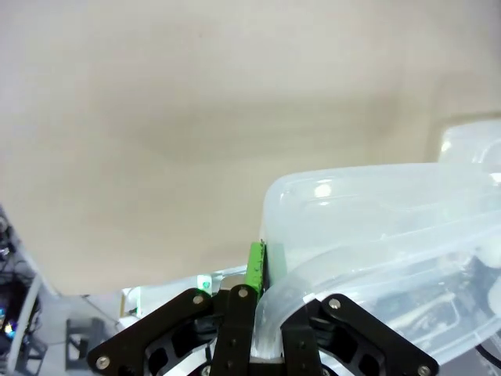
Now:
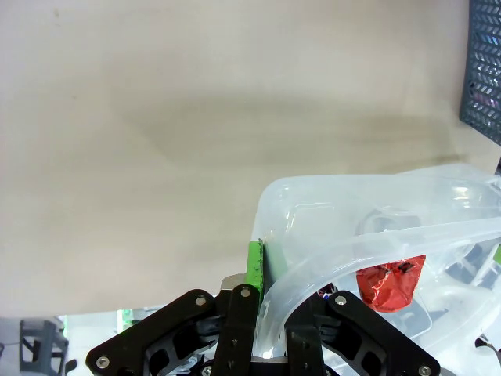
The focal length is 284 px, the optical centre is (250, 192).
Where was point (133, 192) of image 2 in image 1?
[254, 129]
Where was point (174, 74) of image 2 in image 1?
[297, 15]
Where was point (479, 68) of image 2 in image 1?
out of view
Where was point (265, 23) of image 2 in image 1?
out of view
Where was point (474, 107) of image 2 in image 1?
out of view
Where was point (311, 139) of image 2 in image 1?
[406, 83]
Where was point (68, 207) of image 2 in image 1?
[181, 148]
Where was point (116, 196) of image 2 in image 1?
[236, 133]
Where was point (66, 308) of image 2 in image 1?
[155, 274]
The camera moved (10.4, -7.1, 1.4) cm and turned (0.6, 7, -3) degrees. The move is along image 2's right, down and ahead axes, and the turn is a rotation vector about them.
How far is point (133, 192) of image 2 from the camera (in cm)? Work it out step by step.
In image 1: (254, 129)
Lens distortion: too large to triangulate
Estimated depth ≈ 31.2 cm
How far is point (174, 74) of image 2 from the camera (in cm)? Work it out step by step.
In image 1: (297, 15)
Lens distortion: too large to triangulate
Estimated depth ≈ 25.9 cm
